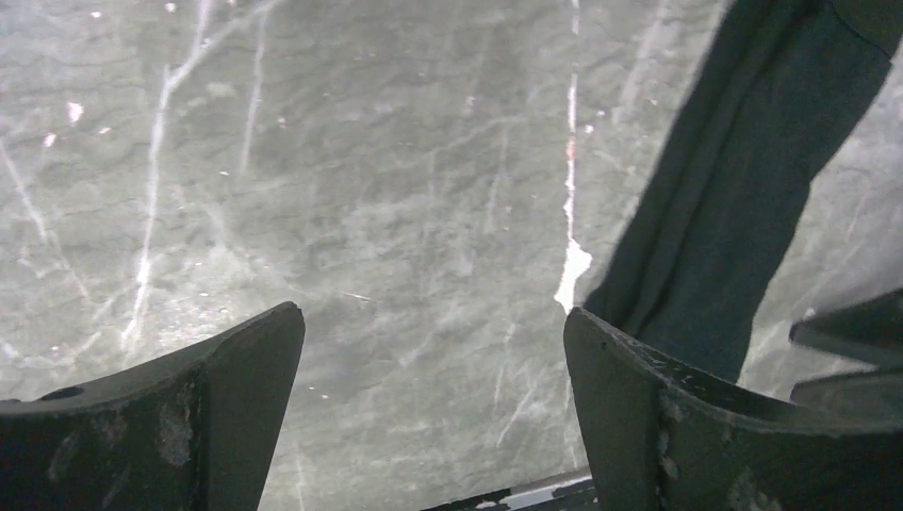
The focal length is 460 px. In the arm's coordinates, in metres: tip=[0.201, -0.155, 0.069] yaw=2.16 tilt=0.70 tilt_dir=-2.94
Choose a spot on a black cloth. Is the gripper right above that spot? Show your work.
Black cloth: pixel (794, 68)
Where the gripper would land: (395, 265)
Offset right in the image ≈ 0.204 m
Offset up in the image ≈ 0.092 m
Image right, in the arm's axes = (cos(yaw), sin(yaw)) = (cos(2.16), sin(2.16)) = (-0.556, 0.831)
Image up, in the arm's axes = (-sin(yaw), cos(yaw)) = (-0.831, -0.556)
Move = offset right × image right + offset up × image up = 0.204 × (-0.556, 0.831) + 0.092 × (-0.831, -0.556) = (-0.190, 0.118) m
Target = tip + move = (0.201, -0.155) + (-0.190, 0.118) = (0.011, -0.037) m
Distance to move = √((-0.190)² + 0.118²) = 0.224 m
Lined up (within 0.02 m)? 0.224 ≥ 0.02, so no
